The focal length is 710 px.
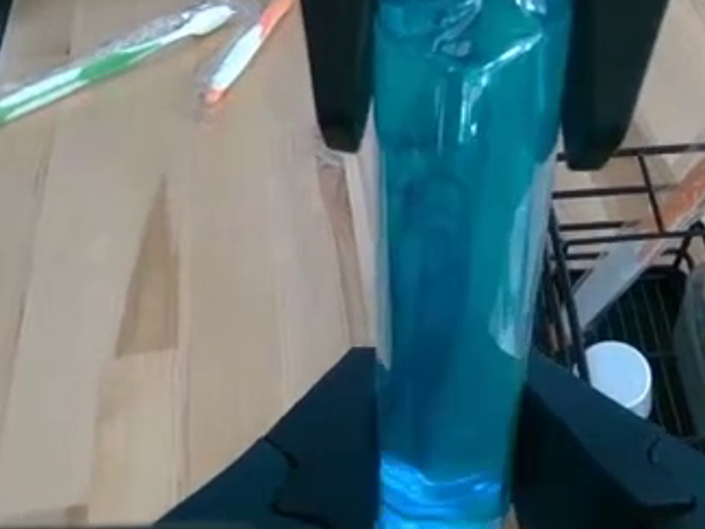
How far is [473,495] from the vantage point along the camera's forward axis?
89 millimetres

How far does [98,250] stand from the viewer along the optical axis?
15.17 inches

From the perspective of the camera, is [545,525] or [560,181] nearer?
[545,525]

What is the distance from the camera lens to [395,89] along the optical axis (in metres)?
0.07

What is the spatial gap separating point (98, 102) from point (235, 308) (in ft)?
0.62

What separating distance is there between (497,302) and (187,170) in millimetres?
356

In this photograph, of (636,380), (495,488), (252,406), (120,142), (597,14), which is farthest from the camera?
(120,142)

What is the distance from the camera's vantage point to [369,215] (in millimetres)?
379

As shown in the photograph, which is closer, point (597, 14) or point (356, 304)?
point (597, 14)

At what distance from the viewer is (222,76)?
0.45 m

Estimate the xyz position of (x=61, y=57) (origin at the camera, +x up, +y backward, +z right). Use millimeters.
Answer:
(142, -482, -199)

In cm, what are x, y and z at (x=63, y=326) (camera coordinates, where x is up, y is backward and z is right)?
(-3.1, -36.0, -14.6)

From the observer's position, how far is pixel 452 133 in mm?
69

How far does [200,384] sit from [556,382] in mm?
266

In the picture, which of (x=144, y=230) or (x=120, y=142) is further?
(x=120, y=142)

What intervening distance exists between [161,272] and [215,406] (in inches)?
3.35

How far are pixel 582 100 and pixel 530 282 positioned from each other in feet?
0.07

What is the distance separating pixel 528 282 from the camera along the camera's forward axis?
79 mm

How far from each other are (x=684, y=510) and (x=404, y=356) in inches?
1.34

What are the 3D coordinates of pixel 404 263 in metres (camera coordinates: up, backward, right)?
(0.000, -0.077, 0.006)

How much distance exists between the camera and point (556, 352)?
0.24m

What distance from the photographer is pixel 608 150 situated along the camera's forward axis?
0.07 m

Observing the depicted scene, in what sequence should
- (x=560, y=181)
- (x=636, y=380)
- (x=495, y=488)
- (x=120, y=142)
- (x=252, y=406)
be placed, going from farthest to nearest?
(x=120, y=142)
(x=560, y=181)
(x=252, y=406)
(x=636, y=380)
(x=495, y=488)
